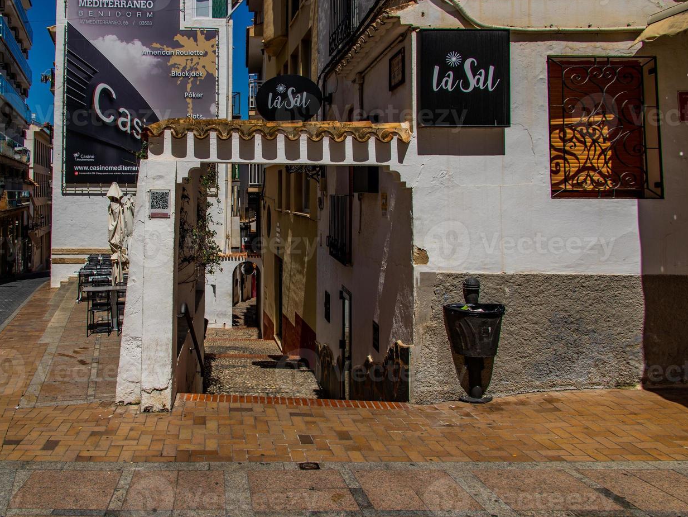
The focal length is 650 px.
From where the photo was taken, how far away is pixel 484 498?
4804mm

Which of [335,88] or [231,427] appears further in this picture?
[335,88]

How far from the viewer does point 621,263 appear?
7.61 m

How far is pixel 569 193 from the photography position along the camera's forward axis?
7701 millimetres

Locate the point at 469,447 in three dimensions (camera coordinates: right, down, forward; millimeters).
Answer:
(1143, 1718, 5969)

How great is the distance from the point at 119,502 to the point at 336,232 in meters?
8.20

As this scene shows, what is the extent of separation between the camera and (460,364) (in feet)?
24.7

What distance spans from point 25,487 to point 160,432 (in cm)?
153

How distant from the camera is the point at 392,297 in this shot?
8.45 m

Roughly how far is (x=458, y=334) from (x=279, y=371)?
7.97m

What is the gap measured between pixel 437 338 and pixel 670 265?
9.32 feet

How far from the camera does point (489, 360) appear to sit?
7.48 meters

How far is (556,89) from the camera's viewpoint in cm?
771

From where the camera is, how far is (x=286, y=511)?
4519mm

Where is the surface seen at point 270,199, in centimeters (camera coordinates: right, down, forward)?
(-255, -206, 2277)

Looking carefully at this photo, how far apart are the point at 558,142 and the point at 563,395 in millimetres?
2928

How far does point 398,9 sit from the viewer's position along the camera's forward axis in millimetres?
7556

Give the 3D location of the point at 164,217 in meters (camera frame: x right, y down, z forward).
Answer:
(-1.97, -0.45, 7.14)

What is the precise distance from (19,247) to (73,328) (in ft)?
109

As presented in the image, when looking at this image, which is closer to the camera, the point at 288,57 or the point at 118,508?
the point at 118,508

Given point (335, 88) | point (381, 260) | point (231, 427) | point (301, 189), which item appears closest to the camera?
point (231, 427)

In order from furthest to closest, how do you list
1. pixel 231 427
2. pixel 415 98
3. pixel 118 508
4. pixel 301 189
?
1. pixel 301 189
2. pixel 415 98
3. pixel 231 427
4. pixel 118 508
